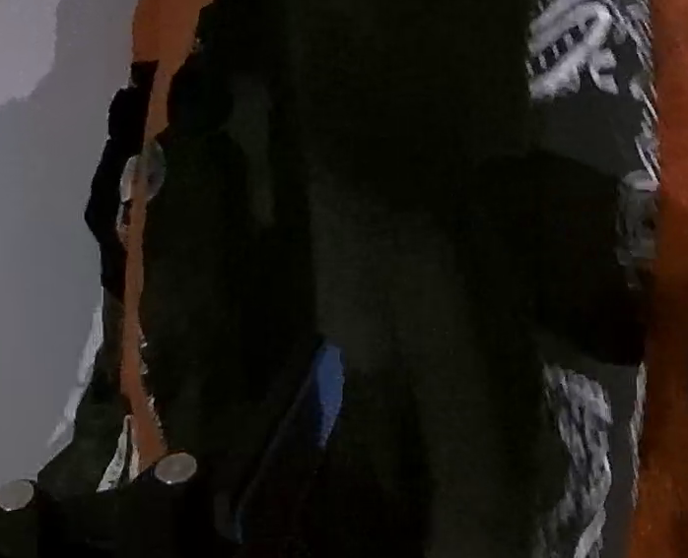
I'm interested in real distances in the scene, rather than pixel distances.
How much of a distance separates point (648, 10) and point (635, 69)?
17 millimetres

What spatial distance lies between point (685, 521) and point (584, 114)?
3.80 inches

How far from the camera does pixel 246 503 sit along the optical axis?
83 mm

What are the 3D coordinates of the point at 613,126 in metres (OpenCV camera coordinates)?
(0.060, -0.034, 0.123)

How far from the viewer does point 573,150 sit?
129mm

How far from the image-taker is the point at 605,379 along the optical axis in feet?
0.396

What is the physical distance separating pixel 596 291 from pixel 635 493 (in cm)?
4.9

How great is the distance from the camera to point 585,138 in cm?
12.7

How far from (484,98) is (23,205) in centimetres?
126.7

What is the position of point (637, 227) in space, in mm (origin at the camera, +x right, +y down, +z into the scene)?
(64, -10, 122)

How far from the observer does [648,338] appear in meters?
0.122

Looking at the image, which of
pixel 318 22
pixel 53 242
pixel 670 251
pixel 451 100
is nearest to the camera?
pixel 670 251

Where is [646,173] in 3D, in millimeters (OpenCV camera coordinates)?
(66, -23, 120)

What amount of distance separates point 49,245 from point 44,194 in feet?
0.365

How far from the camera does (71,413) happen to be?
1130mm

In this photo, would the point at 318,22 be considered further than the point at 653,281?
Yes

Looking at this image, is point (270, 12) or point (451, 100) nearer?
point (451, 100)

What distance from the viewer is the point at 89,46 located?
4.255 feet

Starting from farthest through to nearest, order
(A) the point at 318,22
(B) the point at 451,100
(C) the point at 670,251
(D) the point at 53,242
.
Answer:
1. (D) the point at 53,242
2. (A) the point at 318,22
3. (B) the point at 451,100
4. (C) the point at 670,251

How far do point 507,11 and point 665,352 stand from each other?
9.9 centimetres

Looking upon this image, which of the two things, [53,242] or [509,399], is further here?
[53,242]

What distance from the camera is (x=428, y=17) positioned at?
0.190 metres

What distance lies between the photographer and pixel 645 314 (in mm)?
122
